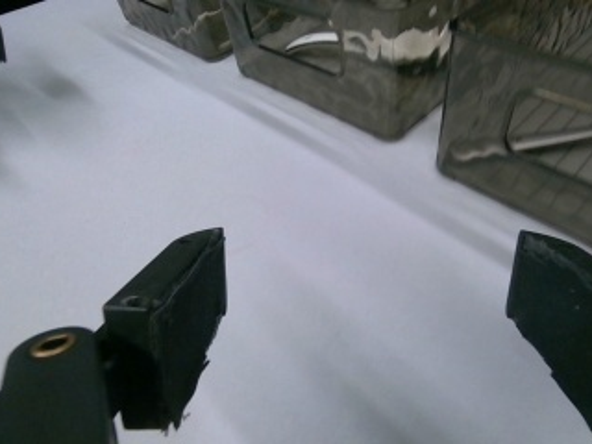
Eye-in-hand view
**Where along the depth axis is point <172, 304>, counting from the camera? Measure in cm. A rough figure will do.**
around 7 cm

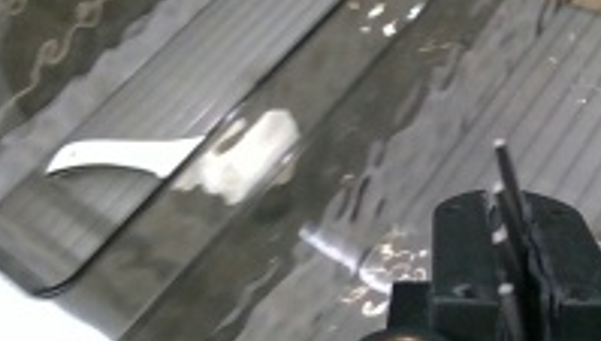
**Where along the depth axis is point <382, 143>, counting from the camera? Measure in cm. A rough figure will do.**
around 24 cm

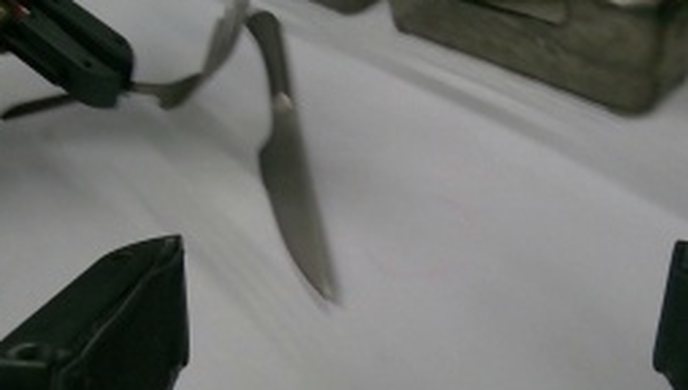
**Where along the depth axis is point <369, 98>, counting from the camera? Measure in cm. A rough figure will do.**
around 28 cm

